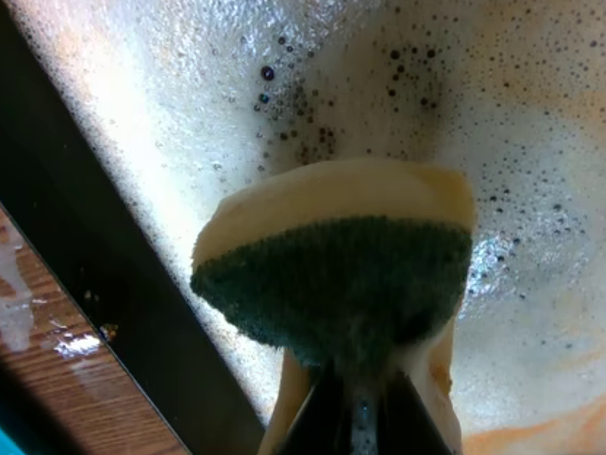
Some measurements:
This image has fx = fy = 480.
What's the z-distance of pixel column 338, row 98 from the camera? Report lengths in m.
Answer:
0.117 metres
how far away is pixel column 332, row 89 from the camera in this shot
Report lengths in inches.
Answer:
4.6 inches
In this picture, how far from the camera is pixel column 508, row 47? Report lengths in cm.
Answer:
10.4 centimetres
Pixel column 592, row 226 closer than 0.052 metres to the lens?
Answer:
no
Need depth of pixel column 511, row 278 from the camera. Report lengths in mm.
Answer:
136 millimetres
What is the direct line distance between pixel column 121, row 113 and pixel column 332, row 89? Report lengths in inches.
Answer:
2.2 inches
